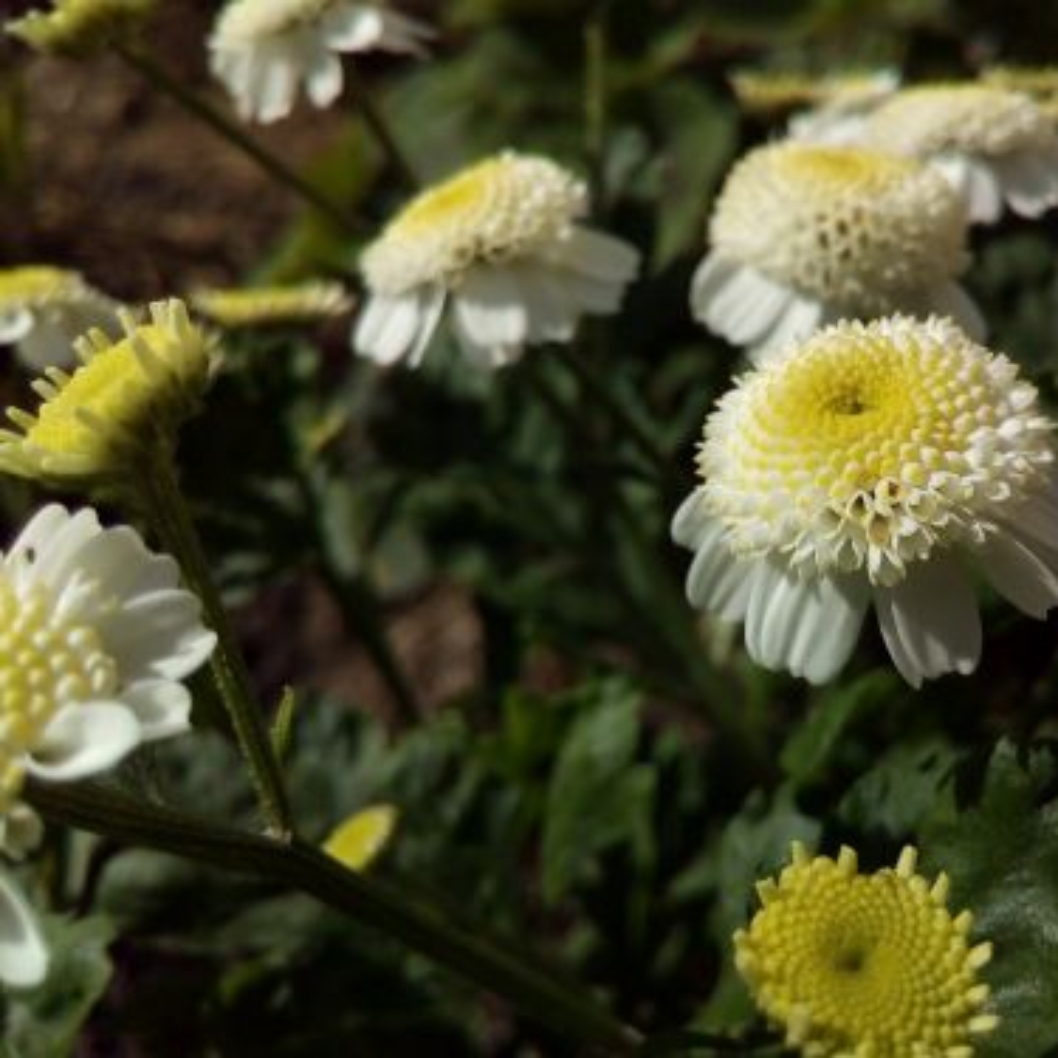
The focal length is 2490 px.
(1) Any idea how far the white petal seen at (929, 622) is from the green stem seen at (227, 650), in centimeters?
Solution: 3 cm
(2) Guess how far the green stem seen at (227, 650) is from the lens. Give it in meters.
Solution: 0.11 m
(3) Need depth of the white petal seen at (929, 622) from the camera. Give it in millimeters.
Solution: 108 mm
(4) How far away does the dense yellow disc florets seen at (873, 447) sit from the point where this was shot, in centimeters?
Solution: 11 cm
